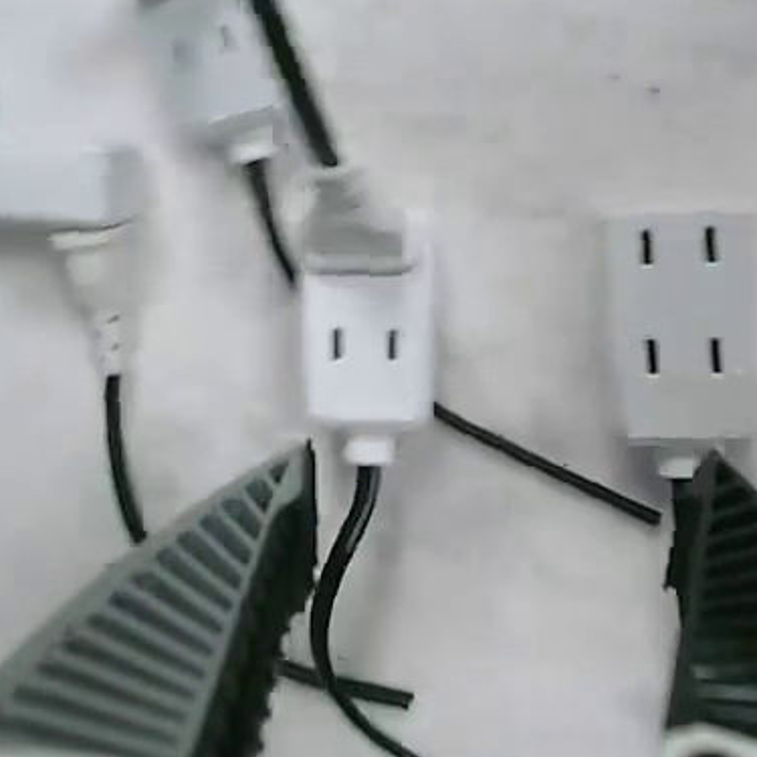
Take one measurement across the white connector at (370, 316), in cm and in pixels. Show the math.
Actual size ≈ 2.8 cm
Endpoints: (303, 316), (435, 316)
Size in the image = 435 - 303 = 132 px
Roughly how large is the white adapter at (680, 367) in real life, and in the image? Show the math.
Actual size ≈ 5.8 cm
Endpoints: (679, 215), (682, 477)
Size in the image = √((682 - 679)² + (477 - 215)²) = 262 px
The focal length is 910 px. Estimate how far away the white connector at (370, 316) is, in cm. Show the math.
Distance = focal length × actual size / size in the image = 910 × 2.8 / 132 = 19.3 cm
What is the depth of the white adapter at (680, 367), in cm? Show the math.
Distance = focal length × actual size / size in the image = 910 × 5.8 / 262 = 20.1 cm
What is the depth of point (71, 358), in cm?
24.8
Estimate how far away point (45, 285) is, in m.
0.250
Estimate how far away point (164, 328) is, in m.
0.239
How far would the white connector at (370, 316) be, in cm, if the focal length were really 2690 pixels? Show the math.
Distance = focal length × actual size / size in the image = 2690 × 2.8 / 132 = 57.1 cm
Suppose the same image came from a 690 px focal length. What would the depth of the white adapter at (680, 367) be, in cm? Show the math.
Distance = focal length × actual size / size in the image = 690 × 5.8 / 262 = 15.3 cm
